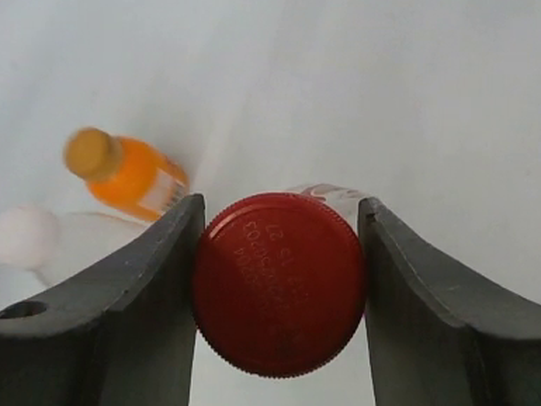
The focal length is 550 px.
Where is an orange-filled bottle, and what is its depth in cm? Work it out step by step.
Location: (125, 170)
Edge pixels: (108, 205), (140, 141)
Size in the image = √((140 − 108)² + (205 − 141)²) = 72 px
Actual size ≈ 5.9 cm
Depth = focal length × actual size / size in the image = 550 × 5.9 / 72 = 45.1 cm
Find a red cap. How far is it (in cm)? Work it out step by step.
Location: (281, 278)
Edge pixels: (278, 193), (278, 377)
Size in the image = 377 − 193 = 184 px
Actual size ≈ 3.9 cm
Depth = focal length × actual size / size in the image = 550 × 3.9 / 184 = 11.7 cm
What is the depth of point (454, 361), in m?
0.06
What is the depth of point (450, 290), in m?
0.08
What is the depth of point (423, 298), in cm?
7.9
